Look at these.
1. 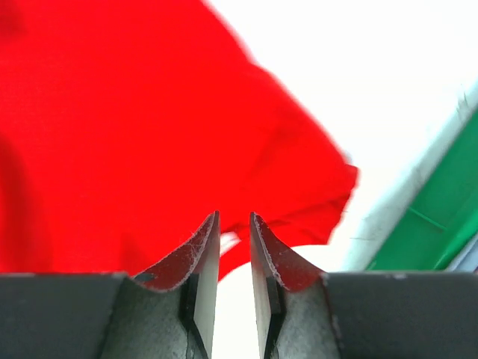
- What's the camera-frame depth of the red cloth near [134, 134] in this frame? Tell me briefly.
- Approximately 189 mm.
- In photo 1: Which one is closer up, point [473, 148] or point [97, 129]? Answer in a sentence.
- Point [97, 129] is in front.
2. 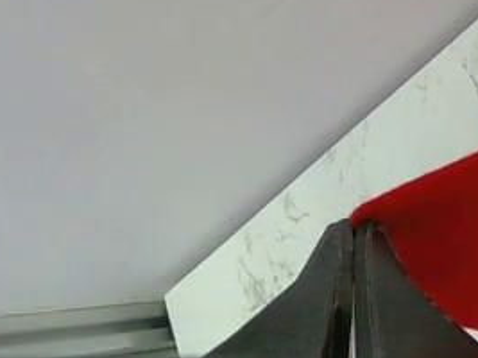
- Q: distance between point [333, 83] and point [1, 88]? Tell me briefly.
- approx 134 mm
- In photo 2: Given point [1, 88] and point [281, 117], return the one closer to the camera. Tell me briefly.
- Point [1, 88].
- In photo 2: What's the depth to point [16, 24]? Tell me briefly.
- 228 mm, roughly.
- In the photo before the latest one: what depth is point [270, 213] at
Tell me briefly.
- 216 mm.
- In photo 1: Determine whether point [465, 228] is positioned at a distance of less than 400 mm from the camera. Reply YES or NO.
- YES
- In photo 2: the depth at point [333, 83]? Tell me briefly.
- Looks like 308 mm.
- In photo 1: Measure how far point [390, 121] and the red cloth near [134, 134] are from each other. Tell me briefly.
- 188 mm or so.
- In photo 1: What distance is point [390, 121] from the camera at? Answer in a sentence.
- The depth is 224 mm.
